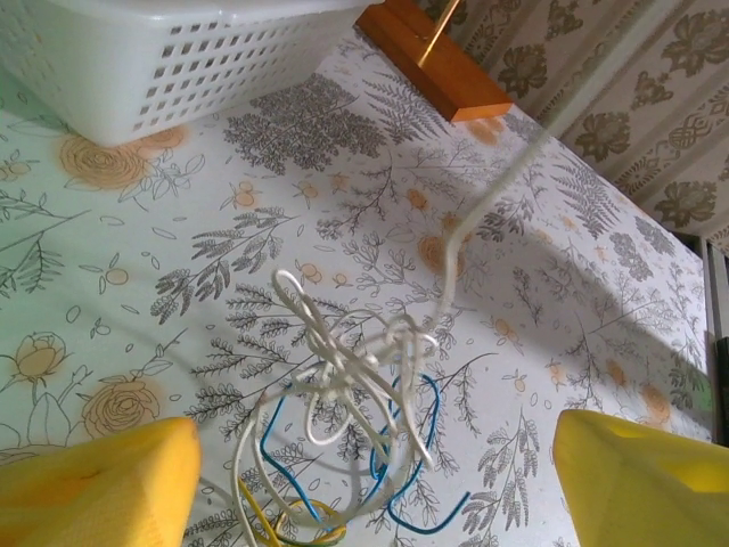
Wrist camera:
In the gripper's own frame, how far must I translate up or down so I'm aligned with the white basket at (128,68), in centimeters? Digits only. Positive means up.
6.9
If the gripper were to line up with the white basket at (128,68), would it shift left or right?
left
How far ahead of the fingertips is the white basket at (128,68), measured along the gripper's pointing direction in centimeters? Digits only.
13.9
